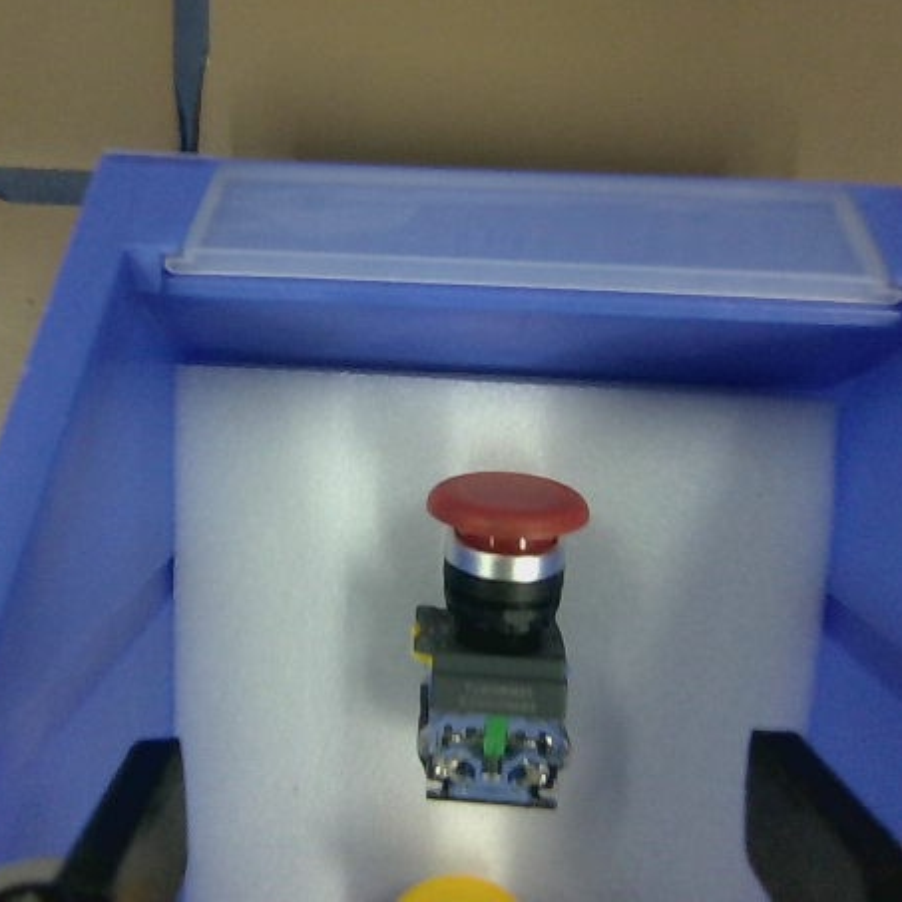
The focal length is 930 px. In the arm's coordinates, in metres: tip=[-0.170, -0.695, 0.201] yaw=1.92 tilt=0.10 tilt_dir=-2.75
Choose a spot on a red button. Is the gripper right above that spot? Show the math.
Red button: pixel (504, 626)
Where the gripper would land: (446, 674)
Error right in the image ~ 0.014 m
Error up in the image ~ 0.011 m
Image right, in the arm's axes = (cos(yaw), sin(yaw)) = (cos(1.92), sin(1.92)) = (-0.342, 0.940)
Image up, in the arm's axes = (-sin(yaw), cos(yaw)) = (-0.940, -0.342)
Move = error right * image right + error up * image up = 0.014 * (-0.342, 0.940) + 0.011 * (-0.940, -0.342) = (-0.015, 0.009) m
Target = tip + move = (-0.170, -0.695) + (-0.015, 0.009) = (-0.185, -0.686) m
Length of the move = sqrt((-0.015)**2 + 0.009**2) = 0.017 m
Lined up (within 0.02 m)? 0.017 < 0.02, so yes
